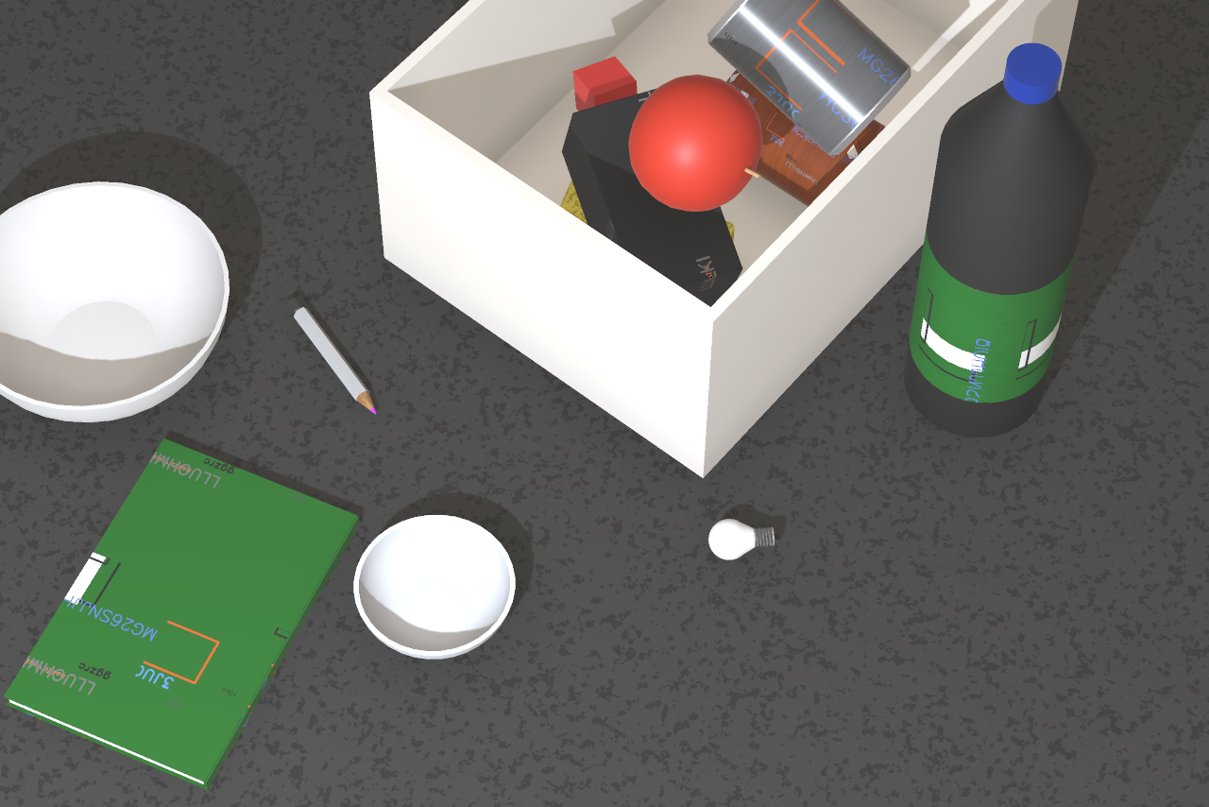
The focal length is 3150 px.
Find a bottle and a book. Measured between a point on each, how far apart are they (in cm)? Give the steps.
Bottle: at (998, 250), depth ≈ 178.0 cm
Book: at (183, 613), depth ≈ 186.2 cm
Gap in the image plane ≈ 51.7 cm
Depth gap = 186.2 − 178.0 = 8.2 cm
Total distance = √(gap in the image plane² + depth gap²) = √(51.7² + 8.2²) = 52.3 cm
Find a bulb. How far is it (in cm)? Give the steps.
Pixel: (737, 539)
Opposite edges: (708, 539), (774, 539)
Apparent span = 774 − 708 = 66 px
True span ≈ 4.0 cm
Distance from the camera = focal length × true span ÷ apparent span = 3150 × 4.0 ÷ 66 = 190.9 cm
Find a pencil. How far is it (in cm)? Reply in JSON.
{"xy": [330, 352], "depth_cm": 196.4}
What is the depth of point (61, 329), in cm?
198.0
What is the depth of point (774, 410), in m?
1.955
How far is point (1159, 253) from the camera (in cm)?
202.2
